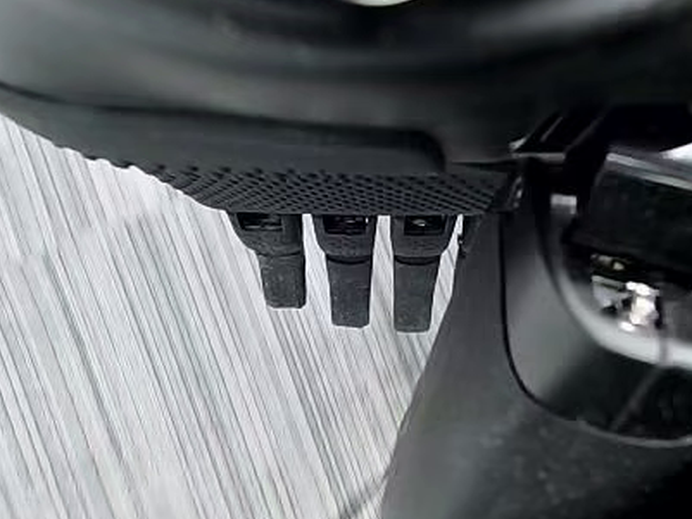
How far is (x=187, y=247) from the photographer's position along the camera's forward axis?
2.087ft

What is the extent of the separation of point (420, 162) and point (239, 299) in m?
0.580

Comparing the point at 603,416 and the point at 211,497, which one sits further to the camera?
the point at 211,497

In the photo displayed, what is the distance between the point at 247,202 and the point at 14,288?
0.679m

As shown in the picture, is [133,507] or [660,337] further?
[133,507]

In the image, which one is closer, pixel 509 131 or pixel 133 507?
pixel 509 131

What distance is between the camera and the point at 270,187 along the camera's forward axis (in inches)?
3.21

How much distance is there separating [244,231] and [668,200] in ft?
0.284

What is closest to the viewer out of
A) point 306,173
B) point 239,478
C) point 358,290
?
point 306,173

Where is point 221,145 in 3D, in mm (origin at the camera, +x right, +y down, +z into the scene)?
(-15, -14, 66)

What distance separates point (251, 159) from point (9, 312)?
2.300 ft

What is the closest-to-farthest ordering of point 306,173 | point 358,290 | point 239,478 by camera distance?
point 306,173
point 358,290
point 239,478

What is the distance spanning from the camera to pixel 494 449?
0.079 m

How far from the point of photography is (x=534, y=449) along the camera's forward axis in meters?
0.074

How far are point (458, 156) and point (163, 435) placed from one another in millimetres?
642

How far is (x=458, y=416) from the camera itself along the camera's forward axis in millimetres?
84

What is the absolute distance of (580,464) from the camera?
73mm

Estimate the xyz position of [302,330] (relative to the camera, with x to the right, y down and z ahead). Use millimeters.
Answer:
(-50, 84, 615)

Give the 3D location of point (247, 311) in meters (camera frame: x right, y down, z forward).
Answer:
(-0.115, 0.062, 0.623)

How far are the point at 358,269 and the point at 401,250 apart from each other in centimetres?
2.8

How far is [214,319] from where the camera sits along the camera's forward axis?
24.67 inches

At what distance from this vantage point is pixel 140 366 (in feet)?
2.071

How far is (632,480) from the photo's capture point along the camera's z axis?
73mm
